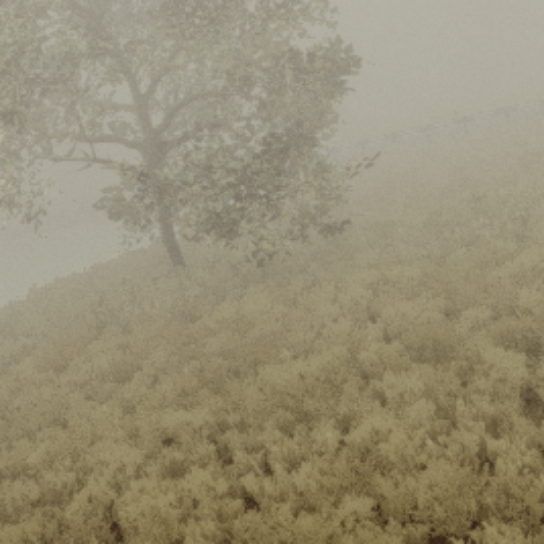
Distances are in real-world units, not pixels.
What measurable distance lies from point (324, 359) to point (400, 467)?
2.72m

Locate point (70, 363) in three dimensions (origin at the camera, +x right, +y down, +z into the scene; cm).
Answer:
(-415, 190, 1291)

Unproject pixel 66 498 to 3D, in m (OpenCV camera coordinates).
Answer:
(-2.52, 2.76, 7.71)

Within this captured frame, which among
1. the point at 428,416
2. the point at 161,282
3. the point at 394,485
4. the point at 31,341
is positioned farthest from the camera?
the point at 161,282

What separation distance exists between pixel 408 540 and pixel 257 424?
118 inches

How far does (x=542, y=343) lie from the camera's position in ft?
30.3

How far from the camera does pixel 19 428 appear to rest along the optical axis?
32.9 ft

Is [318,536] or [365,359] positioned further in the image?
[365,359]

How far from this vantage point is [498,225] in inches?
537

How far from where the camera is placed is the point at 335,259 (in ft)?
47.9

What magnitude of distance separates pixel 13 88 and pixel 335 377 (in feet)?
28.1

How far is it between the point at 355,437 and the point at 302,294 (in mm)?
7033

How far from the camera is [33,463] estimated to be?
8627 millimetres

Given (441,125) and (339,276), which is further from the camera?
(441,125)

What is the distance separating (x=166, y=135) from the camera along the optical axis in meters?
22.4

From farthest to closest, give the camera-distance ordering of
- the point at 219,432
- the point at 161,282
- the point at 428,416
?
the point at 161,282 → the point at 219,432 → the point at 428,416

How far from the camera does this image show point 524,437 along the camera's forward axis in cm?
695

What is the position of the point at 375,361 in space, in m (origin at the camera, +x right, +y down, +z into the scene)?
(1.31, 1.20, 9.44)

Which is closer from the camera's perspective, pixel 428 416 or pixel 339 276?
pixel 428 416

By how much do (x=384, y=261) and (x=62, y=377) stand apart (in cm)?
641

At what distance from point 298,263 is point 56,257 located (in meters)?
28.1
